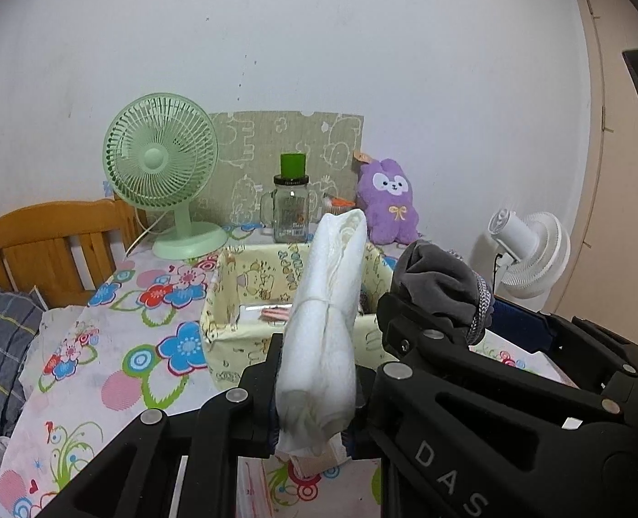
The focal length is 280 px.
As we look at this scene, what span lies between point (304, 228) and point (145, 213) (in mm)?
430

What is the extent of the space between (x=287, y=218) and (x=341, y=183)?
0.704 ft

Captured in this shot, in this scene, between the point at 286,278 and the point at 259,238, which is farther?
the point at 259,238

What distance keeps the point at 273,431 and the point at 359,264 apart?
63 millimetres

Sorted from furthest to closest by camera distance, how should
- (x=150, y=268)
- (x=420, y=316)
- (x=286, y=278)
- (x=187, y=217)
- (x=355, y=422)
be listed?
(x=187, y=217), (x=150, y=268), (x=286, y=278), (x=420, y=316), (x=355, y=422)

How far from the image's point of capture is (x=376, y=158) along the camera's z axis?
0.69 meters

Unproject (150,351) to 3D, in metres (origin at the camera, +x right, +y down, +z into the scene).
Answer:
(-0.210, 0.115, 0.293)

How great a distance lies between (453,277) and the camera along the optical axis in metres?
0.12

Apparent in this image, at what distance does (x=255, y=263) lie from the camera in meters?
0.35

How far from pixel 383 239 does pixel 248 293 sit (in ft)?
1.16

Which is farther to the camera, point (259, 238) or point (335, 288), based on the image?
point (259, 238)

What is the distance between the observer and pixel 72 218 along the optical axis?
548 millimetres

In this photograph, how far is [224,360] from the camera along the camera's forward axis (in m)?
0.22

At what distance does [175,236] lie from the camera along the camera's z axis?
0.56 meters

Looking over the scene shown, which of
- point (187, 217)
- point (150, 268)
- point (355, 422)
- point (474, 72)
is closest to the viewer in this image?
point (355, 422)

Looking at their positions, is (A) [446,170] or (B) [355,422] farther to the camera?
(A) [446,170]

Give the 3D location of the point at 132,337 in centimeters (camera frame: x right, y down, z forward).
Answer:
(-25.2, 10.5, 30.8)

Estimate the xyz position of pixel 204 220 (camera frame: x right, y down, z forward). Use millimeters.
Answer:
(-293, -102, 677)

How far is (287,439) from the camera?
7.6cm

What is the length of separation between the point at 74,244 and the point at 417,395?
928 millimetres

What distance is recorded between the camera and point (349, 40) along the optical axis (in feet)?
1.74

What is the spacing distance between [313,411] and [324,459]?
0.17 metres

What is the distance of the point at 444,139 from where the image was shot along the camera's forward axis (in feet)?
2.25
